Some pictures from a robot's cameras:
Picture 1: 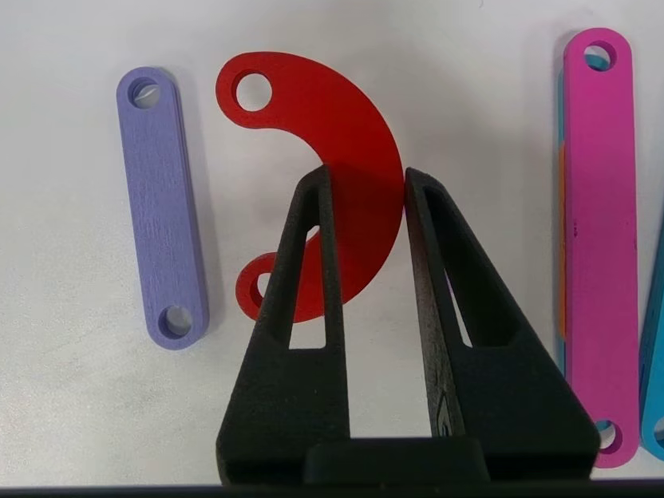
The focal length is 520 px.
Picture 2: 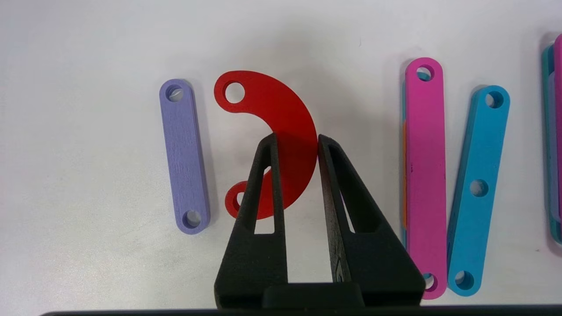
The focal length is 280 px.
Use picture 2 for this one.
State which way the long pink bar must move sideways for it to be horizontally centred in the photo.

Left.

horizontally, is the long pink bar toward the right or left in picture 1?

Right.

